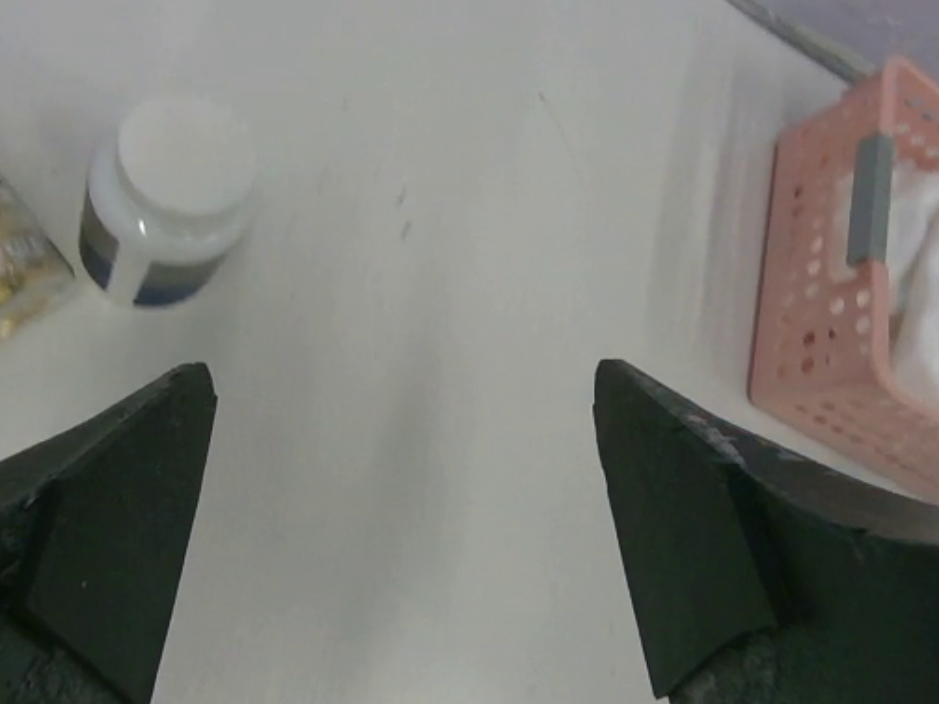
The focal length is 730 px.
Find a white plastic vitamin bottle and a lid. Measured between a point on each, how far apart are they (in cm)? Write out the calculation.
White plastic vitamin bottle: at (166, 211), depth ~ 20.2 cm
Lid: at (187, 155), depth ~ 20.3 cm
Difference in the image plane ~ 1.7 cm
Depth difference = 20.3 - 20.2 = 0.1 cm
Straight-line distance = sqrt(difference in the image plane**2 + depth difference**2) = sqrt(1.7**2 + 0.1**2) = 1.7 cm
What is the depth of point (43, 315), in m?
0.253
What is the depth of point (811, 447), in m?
0.407
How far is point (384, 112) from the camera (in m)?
0.341
